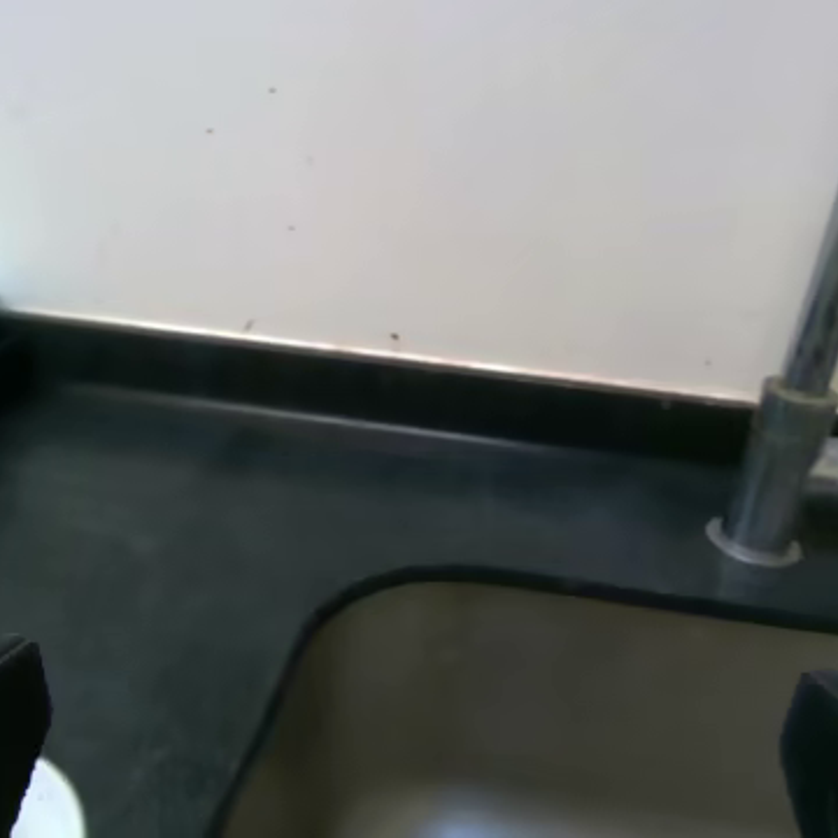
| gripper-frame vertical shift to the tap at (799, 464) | down by 4.9 in |
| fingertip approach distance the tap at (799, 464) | 10.2 in |
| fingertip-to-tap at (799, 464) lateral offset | right by 7.4 in |
